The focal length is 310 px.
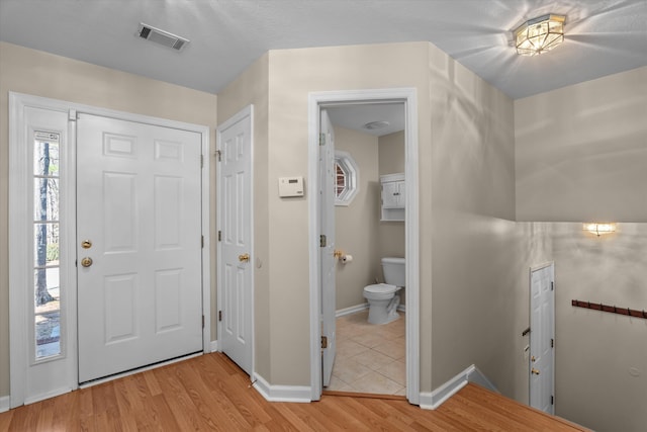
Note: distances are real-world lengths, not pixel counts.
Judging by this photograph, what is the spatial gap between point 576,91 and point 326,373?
3.26m

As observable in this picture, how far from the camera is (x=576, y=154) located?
281 centimetres

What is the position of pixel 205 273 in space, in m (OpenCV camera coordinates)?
(-1.09, 0.53, 2.82)

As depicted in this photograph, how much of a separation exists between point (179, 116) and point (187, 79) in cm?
33

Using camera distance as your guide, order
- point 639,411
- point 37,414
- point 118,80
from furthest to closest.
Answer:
point 639,411 > point 118,80 > point 37,414

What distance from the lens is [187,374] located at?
244 centimetres

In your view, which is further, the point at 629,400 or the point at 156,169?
the point at 629,400

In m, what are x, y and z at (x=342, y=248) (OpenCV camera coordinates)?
(0.25, 0.43, 4.03)

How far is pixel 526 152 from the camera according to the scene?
10.0 ft

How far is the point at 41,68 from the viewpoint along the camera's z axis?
215 cm

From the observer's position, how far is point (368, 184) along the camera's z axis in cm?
435

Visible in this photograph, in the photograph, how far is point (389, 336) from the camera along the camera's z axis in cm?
335

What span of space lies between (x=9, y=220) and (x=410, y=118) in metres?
2.76

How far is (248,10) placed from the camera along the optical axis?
174 centimetres

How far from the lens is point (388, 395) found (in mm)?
2176

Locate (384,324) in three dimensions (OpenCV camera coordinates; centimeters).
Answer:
(75, 132, 374)

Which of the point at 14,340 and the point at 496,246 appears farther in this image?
the point at 496,246

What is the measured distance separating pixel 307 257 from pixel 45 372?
2000 mm

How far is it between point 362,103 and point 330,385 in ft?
6.83

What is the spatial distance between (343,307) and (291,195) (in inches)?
94.3

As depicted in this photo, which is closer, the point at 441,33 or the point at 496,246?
the point at 441,33

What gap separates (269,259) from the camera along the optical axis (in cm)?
214

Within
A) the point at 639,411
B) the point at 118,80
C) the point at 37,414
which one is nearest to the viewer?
the point at 37,414
